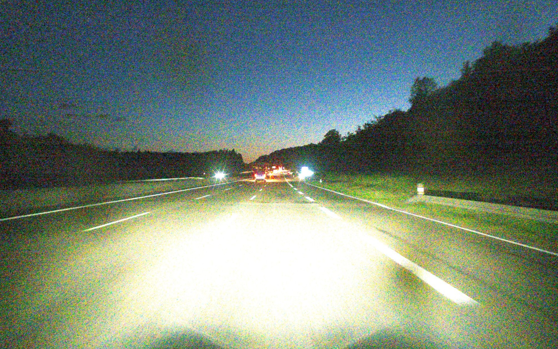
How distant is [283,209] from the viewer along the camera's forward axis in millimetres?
22315

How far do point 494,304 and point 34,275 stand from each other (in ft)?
21.9

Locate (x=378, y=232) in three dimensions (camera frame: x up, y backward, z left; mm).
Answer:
(-1558, -13587, -2812)

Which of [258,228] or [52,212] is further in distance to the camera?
[52,212]

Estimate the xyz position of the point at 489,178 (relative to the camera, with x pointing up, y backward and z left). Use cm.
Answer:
(-21, -2498, -1094)

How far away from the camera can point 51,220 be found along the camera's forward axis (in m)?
16.2

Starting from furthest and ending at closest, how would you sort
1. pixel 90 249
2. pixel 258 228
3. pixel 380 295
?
pixel 258 228 → pixel 90 249 → pixel 380 295

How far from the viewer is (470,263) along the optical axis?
8849 mm

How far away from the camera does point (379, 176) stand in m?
51.5

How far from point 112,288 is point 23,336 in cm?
205

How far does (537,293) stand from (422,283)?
153 centimetres

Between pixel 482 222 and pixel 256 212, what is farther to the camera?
pixel 256 212

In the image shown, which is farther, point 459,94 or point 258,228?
point 459,94

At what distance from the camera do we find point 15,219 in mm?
17053

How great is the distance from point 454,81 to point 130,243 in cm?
5358

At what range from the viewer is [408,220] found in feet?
56.2

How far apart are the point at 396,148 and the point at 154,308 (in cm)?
4458

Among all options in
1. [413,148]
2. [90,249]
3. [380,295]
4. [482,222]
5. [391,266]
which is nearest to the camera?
[380,295]

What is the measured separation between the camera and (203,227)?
14528mm

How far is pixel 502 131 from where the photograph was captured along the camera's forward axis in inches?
1048

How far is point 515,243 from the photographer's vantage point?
11.5m

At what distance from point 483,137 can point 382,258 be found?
20056mm

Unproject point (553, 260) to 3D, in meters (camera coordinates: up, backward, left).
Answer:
(-1.57, -9.14, -5.23)
